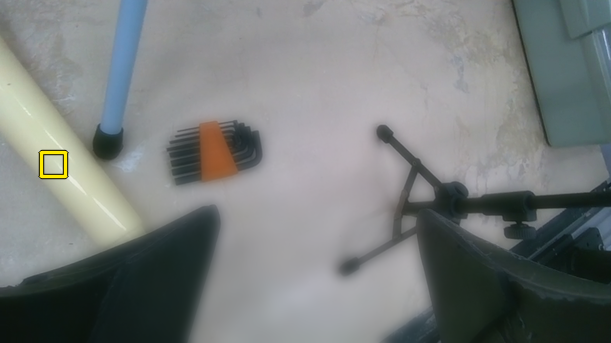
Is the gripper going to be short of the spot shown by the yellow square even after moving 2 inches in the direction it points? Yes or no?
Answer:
yes
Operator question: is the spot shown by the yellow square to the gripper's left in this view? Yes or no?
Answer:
yes
